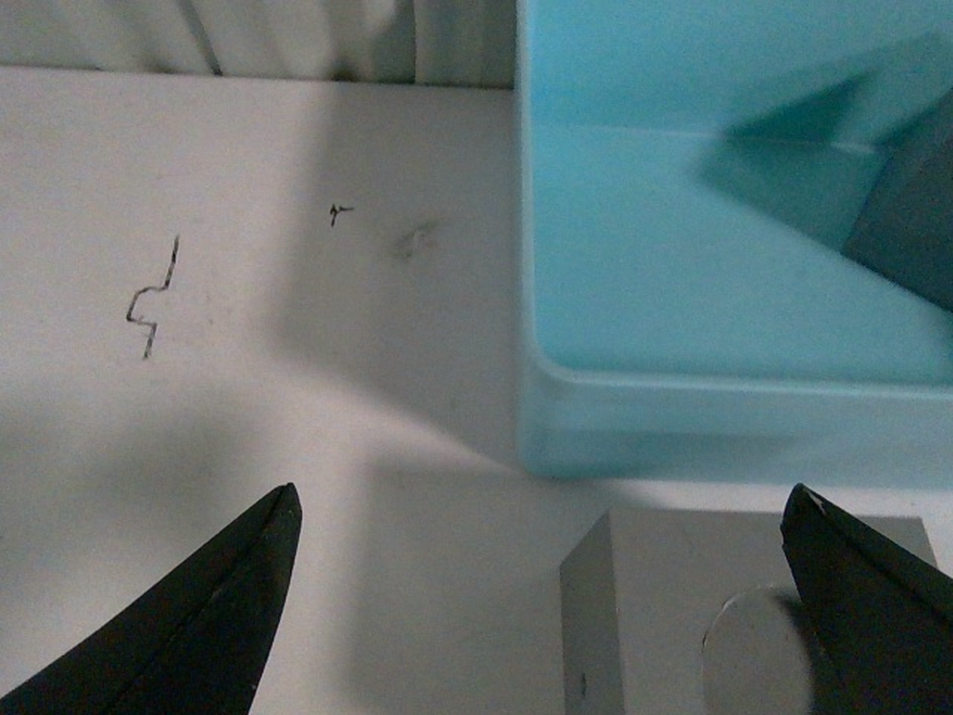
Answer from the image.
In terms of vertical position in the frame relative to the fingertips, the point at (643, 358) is further up.
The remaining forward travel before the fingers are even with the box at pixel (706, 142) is 297 mm.
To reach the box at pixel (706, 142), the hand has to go right.
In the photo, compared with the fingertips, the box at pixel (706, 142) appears higher.
